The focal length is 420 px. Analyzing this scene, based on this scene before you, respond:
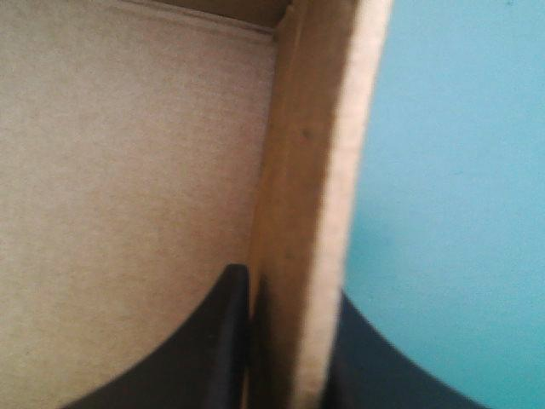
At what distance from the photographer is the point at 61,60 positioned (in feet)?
0.505

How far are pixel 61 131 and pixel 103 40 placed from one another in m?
0.037

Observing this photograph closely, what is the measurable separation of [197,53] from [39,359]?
0.129 metres

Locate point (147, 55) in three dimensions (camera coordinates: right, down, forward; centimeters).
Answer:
(-4.5, -4.7, 15.4)

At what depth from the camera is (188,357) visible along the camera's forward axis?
0.074 m

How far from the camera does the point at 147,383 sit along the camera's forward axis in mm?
65

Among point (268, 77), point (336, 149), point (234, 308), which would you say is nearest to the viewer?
point (336, 149)

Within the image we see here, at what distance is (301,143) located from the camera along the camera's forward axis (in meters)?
0.087

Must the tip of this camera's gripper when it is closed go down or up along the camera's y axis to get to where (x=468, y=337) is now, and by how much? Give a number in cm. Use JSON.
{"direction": "down", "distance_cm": 2.9}

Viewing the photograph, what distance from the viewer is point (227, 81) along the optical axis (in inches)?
6.07

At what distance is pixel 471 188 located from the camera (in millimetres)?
166

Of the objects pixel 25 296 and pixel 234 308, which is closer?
pixel 234 308

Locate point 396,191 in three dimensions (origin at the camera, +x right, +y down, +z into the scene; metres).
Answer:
(0.049, 0.003, 0.166)

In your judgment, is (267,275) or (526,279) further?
(526,279)

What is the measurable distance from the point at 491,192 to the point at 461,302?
0.148ft

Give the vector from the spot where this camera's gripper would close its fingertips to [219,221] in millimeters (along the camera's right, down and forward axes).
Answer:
(-21, -19, 35)

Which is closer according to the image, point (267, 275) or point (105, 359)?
point (267, 275)

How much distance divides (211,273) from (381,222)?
2.71 inches

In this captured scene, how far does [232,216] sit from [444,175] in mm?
85

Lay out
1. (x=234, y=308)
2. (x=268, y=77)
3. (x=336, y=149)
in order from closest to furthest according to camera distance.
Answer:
(x=336, y=149)
(x=234, y=308)
(x=268, y=77)

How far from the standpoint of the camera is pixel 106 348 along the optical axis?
0.159 metres

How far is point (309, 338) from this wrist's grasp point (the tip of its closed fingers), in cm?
5.5

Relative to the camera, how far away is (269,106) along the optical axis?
6.08 inches

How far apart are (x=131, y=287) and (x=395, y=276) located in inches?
4.01

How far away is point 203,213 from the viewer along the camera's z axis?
157 millimetres

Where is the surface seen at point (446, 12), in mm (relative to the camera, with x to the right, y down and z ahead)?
(67, -66, 162)

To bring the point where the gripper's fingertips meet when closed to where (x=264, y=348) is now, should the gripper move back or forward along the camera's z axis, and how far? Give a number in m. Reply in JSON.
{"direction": "back", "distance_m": 0.025}
